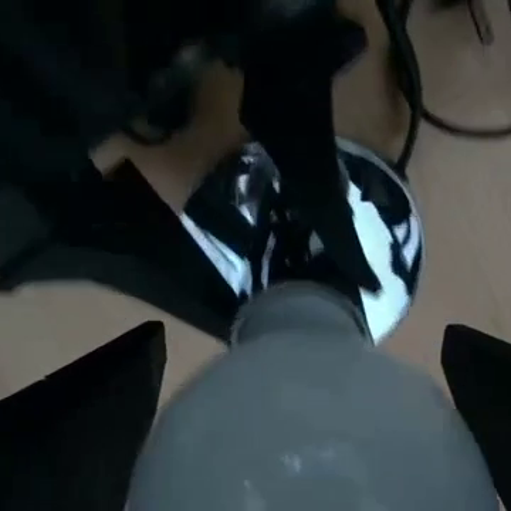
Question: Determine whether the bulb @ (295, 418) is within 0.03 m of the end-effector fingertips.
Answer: no

